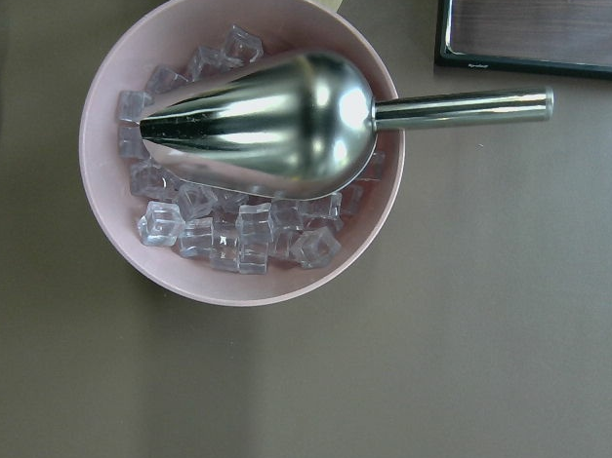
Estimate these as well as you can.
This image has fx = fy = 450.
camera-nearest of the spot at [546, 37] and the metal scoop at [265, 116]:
The metal scoop at [265, 116]
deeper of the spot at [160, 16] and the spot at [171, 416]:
The spot at [171, 416]
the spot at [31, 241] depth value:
373 millimeters
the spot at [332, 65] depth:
264 millimeters
